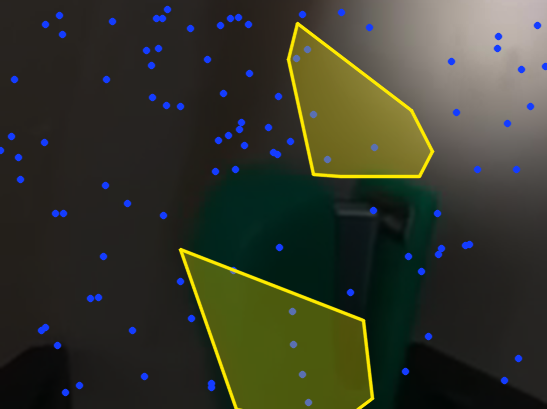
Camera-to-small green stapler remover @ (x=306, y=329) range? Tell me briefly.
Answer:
Maybe 8.7 cm.
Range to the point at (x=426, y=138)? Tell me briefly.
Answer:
Its depth is about 10.5 cm.
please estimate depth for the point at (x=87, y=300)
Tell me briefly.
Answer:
Roughly 9.6 cm.
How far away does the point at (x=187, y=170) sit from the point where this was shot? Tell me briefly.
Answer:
Roughly 9.6 cm.
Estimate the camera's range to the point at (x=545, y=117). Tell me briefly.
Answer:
It's roughly 10.9 cm from the lens.
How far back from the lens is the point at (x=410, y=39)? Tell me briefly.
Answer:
Approximately 10.1 cm.
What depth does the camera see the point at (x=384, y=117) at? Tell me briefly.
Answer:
The depth is 10.2 cm.
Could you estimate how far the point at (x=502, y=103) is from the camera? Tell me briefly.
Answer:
Estimated at 10.7 cm.
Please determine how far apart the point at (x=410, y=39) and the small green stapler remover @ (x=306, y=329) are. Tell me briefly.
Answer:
Estimated: 3.6 cm.
